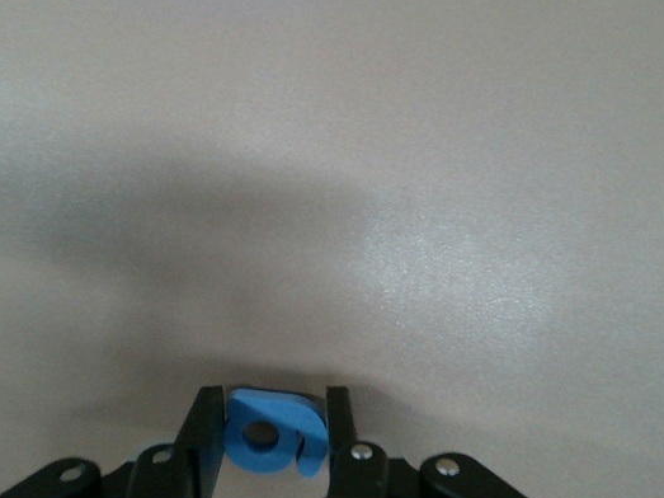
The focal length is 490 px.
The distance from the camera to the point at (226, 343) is 16 centimetres.
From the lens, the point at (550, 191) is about 17 centimetres away.
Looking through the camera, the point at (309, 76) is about 16 centimetres away.
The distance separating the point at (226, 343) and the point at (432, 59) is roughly 12 centimetres.
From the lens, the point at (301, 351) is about 16 centimetres away.
